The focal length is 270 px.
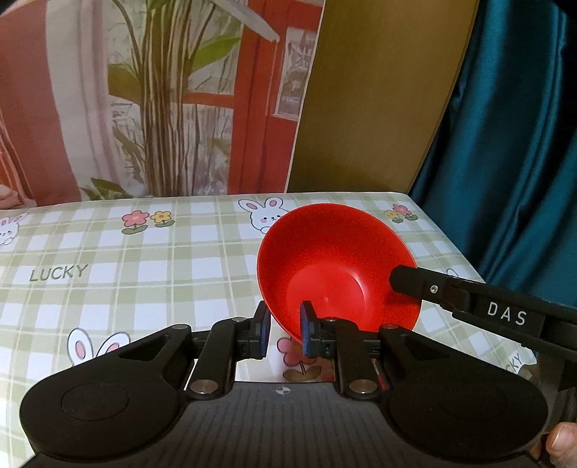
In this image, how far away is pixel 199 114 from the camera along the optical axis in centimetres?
33.0

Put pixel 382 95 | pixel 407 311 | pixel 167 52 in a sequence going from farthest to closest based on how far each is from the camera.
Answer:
pixel 382 95 > pixel 167 52 > pixel 407 311

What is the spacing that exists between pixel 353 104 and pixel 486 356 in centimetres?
41.9

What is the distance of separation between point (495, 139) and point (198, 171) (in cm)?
55.0

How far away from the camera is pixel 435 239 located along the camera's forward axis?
1.310 feet

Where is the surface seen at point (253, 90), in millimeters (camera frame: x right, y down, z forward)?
(-43, -199, 326)

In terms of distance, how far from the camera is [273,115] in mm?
356

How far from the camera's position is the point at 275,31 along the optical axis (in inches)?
10.82

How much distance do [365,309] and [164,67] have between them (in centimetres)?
36.1

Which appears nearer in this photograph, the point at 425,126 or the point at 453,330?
the point at 453,330

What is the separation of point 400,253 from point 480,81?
17.05 inches

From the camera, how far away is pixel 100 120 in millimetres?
281

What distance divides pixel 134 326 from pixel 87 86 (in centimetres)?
30.8

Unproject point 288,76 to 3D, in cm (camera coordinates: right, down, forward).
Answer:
(0.4, -22.0, 32.3)

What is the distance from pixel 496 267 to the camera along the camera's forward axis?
44.3 cm

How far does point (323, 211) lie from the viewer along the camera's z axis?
0.215 m

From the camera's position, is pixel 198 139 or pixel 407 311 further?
pixel 198 139

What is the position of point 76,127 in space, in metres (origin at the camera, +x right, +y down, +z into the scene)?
(-0.292, -0.156, 0.270)

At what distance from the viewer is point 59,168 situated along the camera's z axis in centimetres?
29.5

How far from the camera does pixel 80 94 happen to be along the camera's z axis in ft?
0.795

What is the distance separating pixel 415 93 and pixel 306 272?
361 millimetres

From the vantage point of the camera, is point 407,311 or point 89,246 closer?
point 407,311

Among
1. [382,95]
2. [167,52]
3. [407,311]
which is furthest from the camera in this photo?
[382,95]
